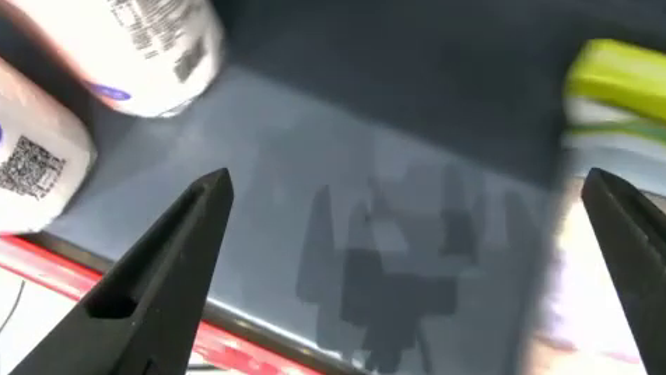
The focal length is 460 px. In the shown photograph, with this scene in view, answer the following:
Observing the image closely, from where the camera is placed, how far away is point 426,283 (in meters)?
0.251

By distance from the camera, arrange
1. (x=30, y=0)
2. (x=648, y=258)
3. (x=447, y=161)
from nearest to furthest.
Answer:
(x=648, y=258)
(x=30, y=0)
(x=447, y=161)

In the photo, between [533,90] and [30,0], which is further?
[533,90]

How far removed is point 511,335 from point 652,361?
0.548ft

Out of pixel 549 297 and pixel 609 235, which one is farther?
pixel 549 297

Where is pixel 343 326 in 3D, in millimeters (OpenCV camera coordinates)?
(6, 75, 243)

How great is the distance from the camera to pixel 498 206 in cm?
26.6

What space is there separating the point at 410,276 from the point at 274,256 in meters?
0.076

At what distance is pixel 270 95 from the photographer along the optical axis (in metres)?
0.289

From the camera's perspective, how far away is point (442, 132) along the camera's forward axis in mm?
282

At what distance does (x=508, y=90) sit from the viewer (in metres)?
0.291

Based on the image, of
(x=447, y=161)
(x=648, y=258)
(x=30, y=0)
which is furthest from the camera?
(x=447, y=161)

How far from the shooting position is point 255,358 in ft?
0.786

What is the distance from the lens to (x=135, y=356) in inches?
2.93

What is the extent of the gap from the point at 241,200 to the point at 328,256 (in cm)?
5.9

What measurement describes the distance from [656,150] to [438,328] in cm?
15.8

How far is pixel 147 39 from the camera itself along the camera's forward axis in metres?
0.219

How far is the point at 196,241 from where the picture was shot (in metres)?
0.102

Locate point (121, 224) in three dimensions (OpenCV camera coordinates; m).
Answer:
(-0.117, 0.021, 0.262)

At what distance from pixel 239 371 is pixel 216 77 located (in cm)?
17.4

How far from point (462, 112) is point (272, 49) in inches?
5.05

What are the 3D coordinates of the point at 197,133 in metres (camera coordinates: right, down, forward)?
(-0.079, -0.032, 0.280)
